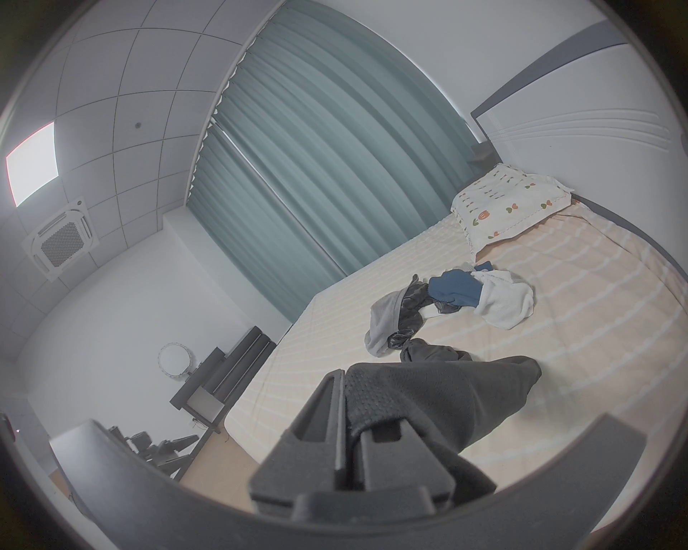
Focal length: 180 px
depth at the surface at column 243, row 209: 210 cm
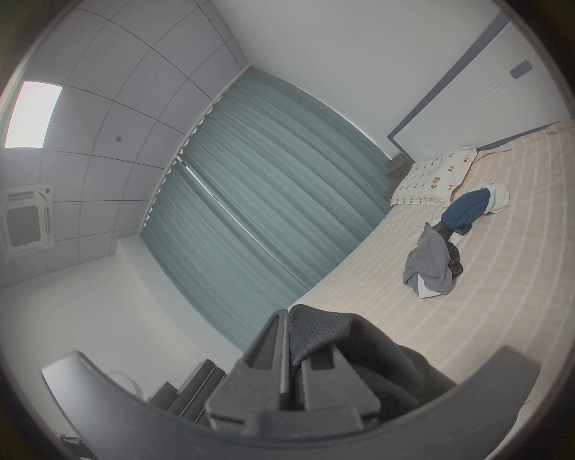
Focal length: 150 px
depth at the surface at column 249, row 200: 172 cm
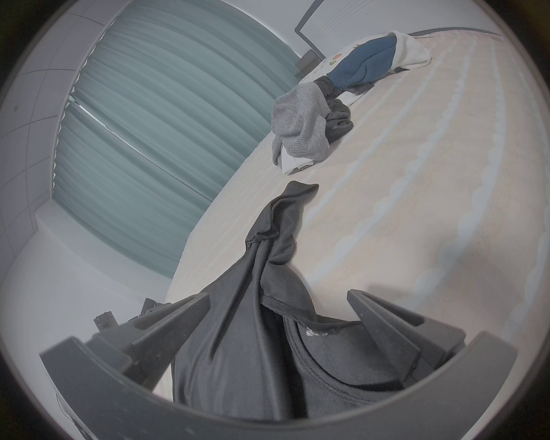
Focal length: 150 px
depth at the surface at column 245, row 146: 131 cm
